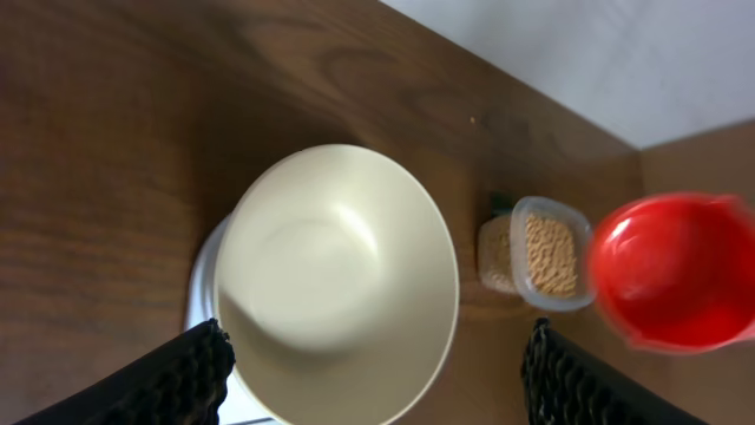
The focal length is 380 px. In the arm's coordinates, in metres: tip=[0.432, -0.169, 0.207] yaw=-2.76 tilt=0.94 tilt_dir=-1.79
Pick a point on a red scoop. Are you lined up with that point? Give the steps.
Red scoop: pixel (673, 249)
Where the gripper would land if lowered straight down: (185, 329)
Offset right in the image ≈ 0.130 m
Offset up in the image ≈ 0.035 m
Image right, in the arm's axes = (cos(yaw), sin(yaw)) = (cos(-2.76), sin(-2.76)) = (-0.928, -0.372)
Image up, in the arm's axes = (-sin(yaw), cos(yaw)) = (0.372, -0.928)
Move = offset right × image right + offset up × image up = 0.130 × (-0.928, -0.372) + 0.035 × (0.372, -0.928) = (-0.108, -0.081) m
Target = tip + move = (0.432, -0.169) + (-0.108, -0.081) = (0.324, -0.250) m
Length of the move = √((-0.108)² + (-0.081)²) = 0.135 m
Lined up (within 0.02 m)? 0.135 ≥ 0.02, so no
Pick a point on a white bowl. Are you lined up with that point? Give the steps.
White bowl: pixel (336, 276)
Where the gripper would land if lowered straight down: (185, 329)
Offset right in the image ≈ 0.095 m
Offset up in the image ≈ 0.040 m
Image right, in the arm's axes = (cos(yaw), sin(yaw)) = (cos(-2.76), sin(-2.76)) = (-0.928, -0.372)
Image up, in the arm's axes = (-sin(yaw), cos(yaw)) = (0.372, -0.928)
Move = offset right × image right + offset up × image up = 0.095 × (-0.928, -0.372) + 0.040 × (0.372, -0.928) = (-0.073, -0.072) m
Target = tip + move = (0.432, -0.169) + (-0.073, -0.072) = (0.359, -0.241) m
Length of the move = √((-0.073)² + (-0.072)²) = 0.103 m
Lined up (within 0.02 m)? 0.103 ≥ 0.02, so no
